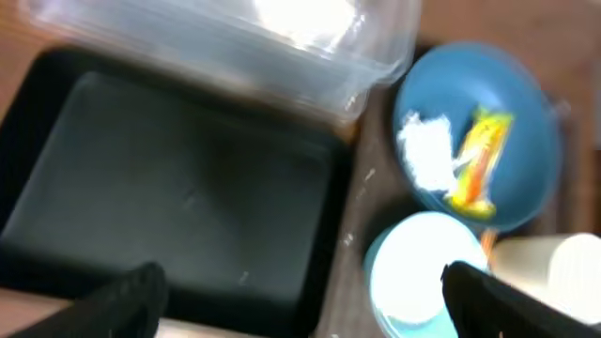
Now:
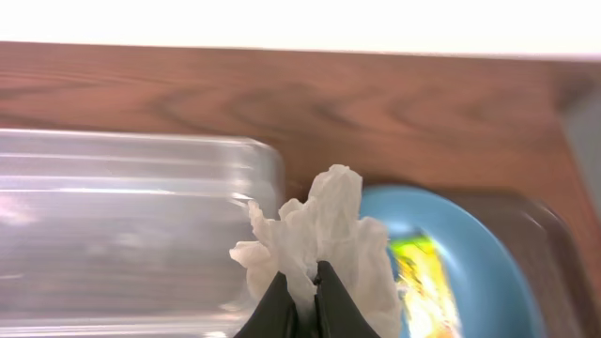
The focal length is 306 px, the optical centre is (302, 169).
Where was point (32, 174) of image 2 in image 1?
out of view
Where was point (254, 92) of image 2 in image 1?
out of view
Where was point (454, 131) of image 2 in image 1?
[514, 29]
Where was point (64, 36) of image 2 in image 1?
out of view
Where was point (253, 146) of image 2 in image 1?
out of view
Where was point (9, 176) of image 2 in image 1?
out of view
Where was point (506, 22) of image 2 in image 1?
out of view
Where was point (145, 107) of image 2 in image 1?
out of view
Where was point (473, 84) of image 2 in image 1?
out of view
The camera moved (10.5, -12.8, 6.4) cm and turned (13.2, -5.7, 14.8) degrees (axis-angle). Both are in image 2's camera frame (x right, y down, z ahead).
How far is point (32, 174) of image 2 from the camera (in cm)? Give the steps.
In image 1: out of view, so can't triangulate
Estimated depth ≈ 30.3 cm
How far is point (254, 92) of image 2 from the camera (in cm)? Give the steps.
In image 1: out of view, so can't triangulate
Estimated depth ≈ 37.5 cm
